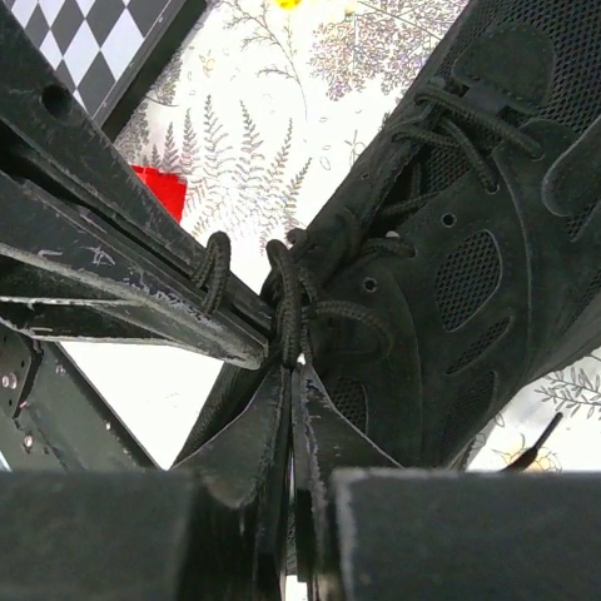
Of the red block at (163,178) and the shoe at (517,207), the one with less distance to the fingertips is the shoe.
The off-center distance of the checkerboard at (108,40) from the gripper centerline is 130 millimetres to the left.
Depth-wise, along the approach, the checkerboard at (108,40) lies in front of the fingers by 299 millimetres.
